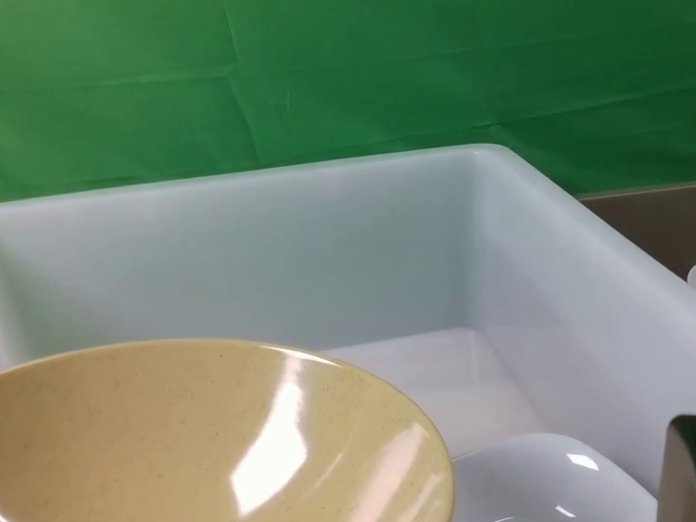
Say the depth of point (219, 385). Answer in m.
0.409 metres.

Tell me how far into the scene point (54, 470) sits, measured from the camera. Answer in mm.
384 millimetres.

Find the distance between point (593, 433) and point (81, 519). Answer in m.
0.283 metres.

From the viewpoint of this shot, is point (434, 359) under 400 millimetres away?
No.

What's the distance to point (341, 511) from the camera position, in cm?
36.2 centimetres.

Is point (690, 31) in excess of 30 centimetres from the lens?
Yes.

